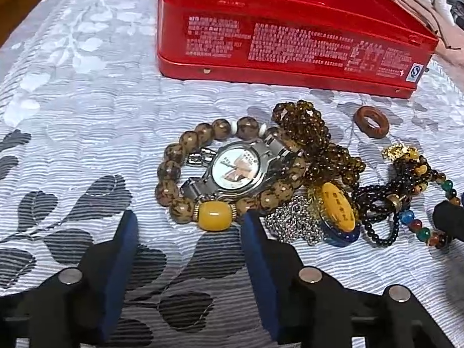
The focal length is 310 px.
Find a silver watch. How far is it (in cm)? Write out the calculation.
Location: (243, 168)
Edges: (187, 180), (293, 160)
Apparent span = sqrt((293 - 187)^2 + (180 - 160)^2) = 108 px
Actual span: about 5.4 cm
Depth = focal length * actual span / apparent span = 310 * 5.4 / 108 = 15.5 cm
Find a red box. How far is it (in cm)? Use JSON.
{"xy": [240, 12], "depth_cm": 18.1}
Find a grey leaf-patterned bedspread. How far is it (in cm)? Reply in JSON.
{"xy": [56, 138], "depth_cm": 16.2}
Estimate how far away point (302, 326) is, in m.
0.058
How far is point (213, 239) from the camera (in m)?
0.129
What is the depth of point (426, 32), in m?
0.217
